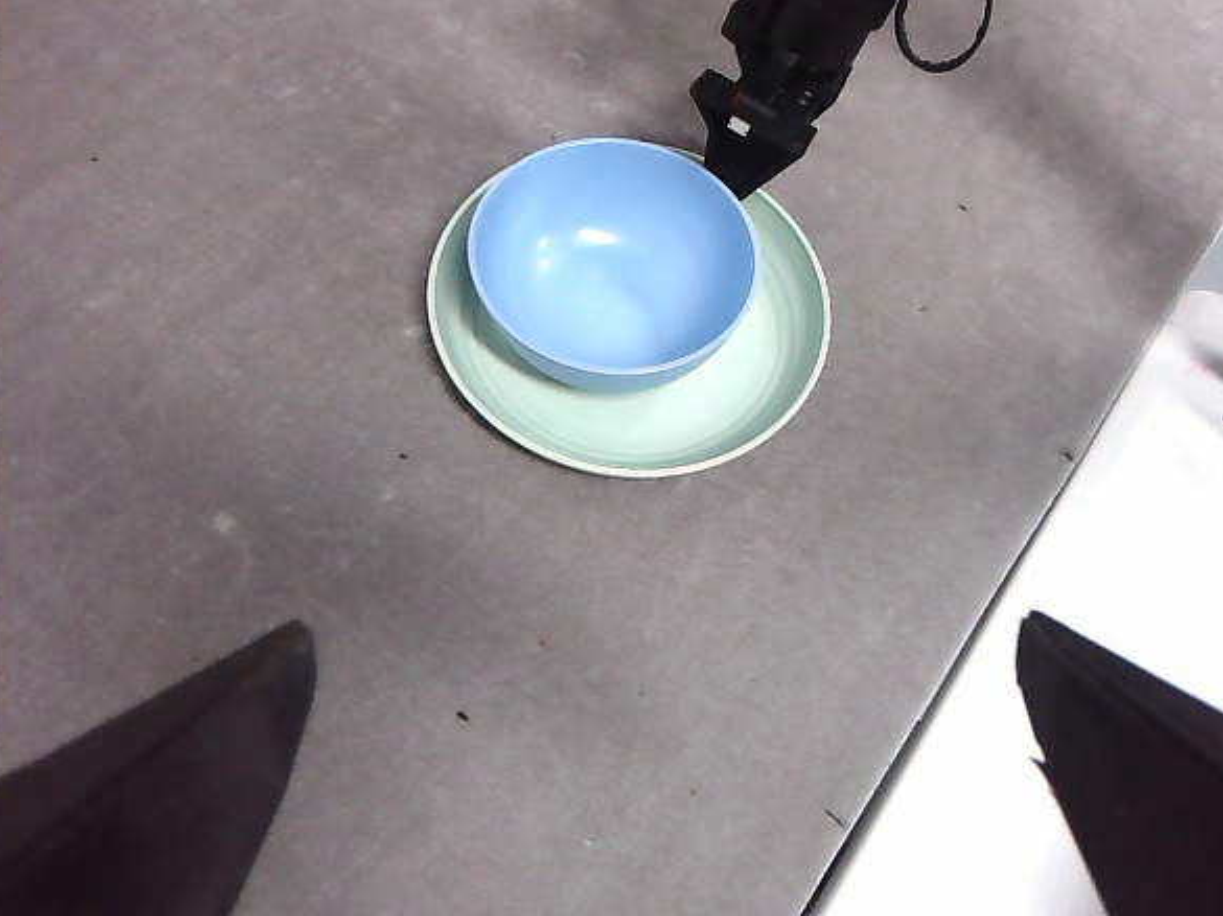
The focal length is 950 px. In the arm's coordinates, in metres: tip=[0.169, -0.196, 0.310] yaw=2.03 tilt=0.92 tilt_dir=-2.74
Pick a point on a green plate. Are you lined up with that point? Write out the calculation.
Green plate: at (684, 425)
Where the gripper would land if it went straight down: (619, 888)
Offset right in the picture ≈ 0.026 m
Offset up in the picture ≈ 0.201 m
Picture right, in the arm's axes = (cos(yaw), sin(yaw)) = (cos(2.03), sin(2.03)) = (-0.443, 0.896)
Picture up, in the arm's axes = (-sin(yaw), cos(yaw)) = (-0.896, -0.443)
Move = offset right * picture right + offset up * picture up = 0.026 * (-0.443, 0.896) + 0.201 * (-0.896, -0.443) = (-0.192, -0.066) m
New position = tip + move = (0.169, -0.196) + (-0.192, -0.066) = (-0.023, -0.262) m
Length of the move = sqrt((-0.192)^2 + (-0.066)^2) = 0.203 m
Lined up (within 0.02 m)? 0.203 >= 0.02, so no
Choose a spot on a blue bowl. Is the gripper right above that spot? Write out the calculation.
Blue bowl: at (615, 258)
Where the gripper would land if it went straight down: (619, 888)
Offset right in the picture ≈ -0.010 m
Offset up in the picture ≈ 0.297 m
Picture right, in the arm's axes = (cos(yaw), sin(yaw)) = (cos(2.03), sin(2.03)) = (-0.443, 0.896)
Picture up, in the arm's axes = (-sin(yaw), cos(yaw)) = (-0.896, -0.443)
Move = offset right * picture right + offset up * picture up = -0.010 * (-0.443, 0.896) + 0.297 * (-0.896, -0.443) = (-0.262, -0.141) m
New position = tip + move = (0.169, -0.196) + (-0.262, -0.141) = (-0.093, -0.337) m
Length of the move = sqrt((-0.262)^2 + (-0.141)^2) = 0.298 m
Lined up (within 0.02 m)? 0.298 >= 0.02, so no
